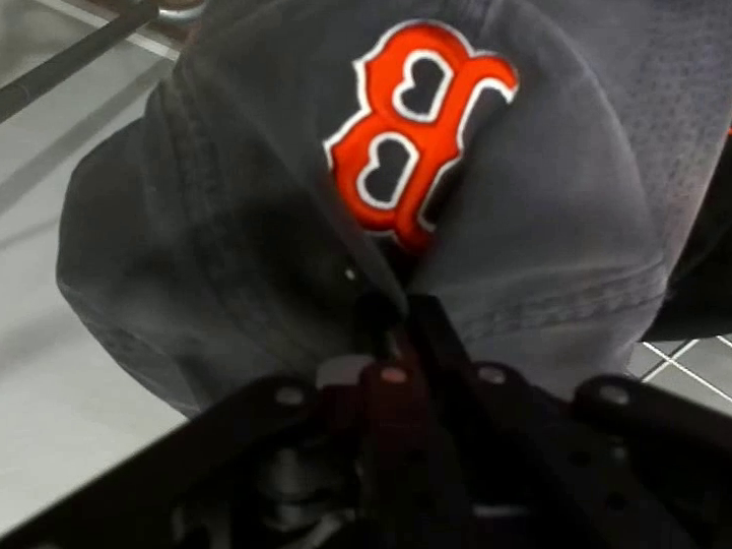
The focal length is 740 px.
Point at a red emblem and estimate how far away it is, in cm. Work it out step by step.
Location: (411, 131)
Endpoints: (354, 217), (461, 34)
Size in the image = √((461 − 354)² + (217 − 34)²) = 212 px
Physical size ≈ 5.0 cm
Depth = focal length × physical size / size in the image = 740 × 5.0 / 212 = 17.5 cm
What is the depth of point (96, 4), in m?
1.406
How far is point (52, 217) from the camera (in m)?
0.868
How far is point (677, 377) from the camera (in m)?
0.488
